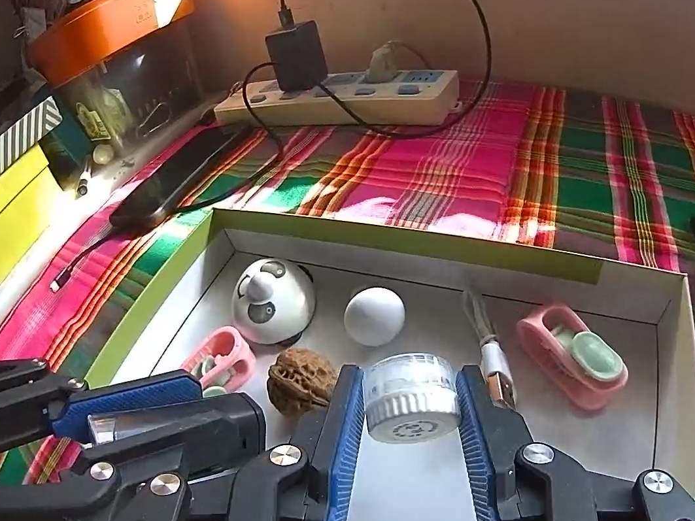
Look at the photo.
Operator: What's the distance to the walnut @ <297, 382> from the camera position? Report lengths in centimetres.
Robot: 14.3 centimetres.
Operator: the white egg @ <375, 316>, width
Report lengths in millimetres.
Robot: 24 millimetres.
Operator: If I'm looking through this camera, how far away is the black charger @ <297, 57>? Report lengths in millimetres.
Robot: 332 millimetres.
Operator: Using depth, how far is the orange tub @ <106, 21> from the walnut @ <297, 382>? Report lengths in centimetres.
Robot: 46.6 centimetres.
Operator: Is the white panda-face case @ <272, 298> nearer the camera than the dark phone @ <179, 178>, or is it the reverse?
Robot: The white panda-face case.
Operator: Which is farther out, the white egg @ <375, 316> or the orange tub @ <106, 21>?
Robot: The orange tub.
